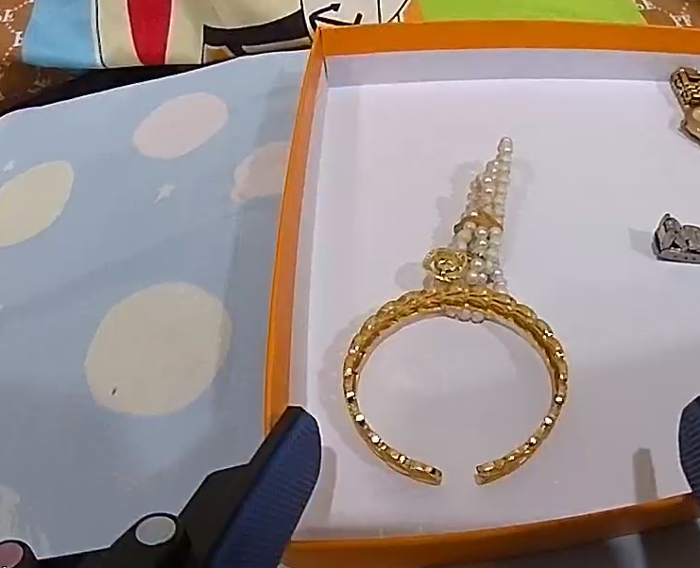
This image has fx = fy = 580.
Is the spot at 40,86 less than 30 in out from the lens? yep
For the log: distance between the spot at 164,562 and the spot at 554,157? 7.7 in
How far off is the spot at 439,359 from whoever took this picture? 6.3 in
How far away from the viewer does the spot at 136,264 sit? 7.9 in
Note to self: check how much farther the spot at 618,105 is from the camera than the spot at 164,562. 6.2 in
